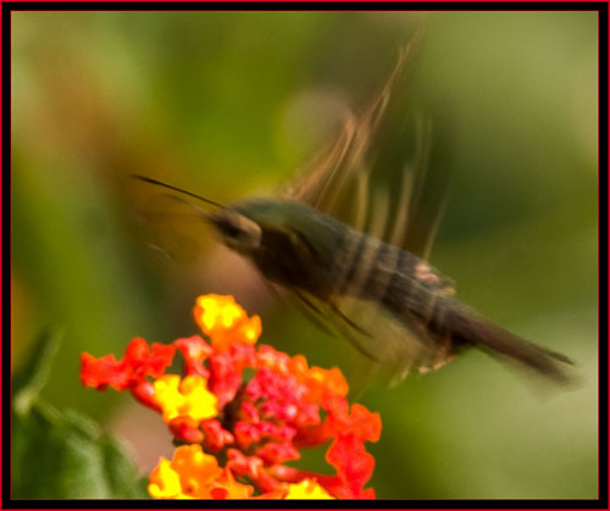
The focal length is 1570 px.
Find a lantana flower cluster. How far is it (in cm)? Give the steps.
Location: (242, 412)
Endpoints: (83, 354), (371, 468)
Span in the image = √((371 − 83)² + (468 − 354)²) = 310 px
Physical span ≈ 3.0 cm
Depth = focal length × physical span / span in the image = 1570 × 3.0 / 310 = 15.2 cm
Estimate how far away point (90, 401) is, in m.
0.20
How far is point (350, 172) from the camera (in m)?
0.18
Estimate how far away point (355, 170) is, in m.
0.18
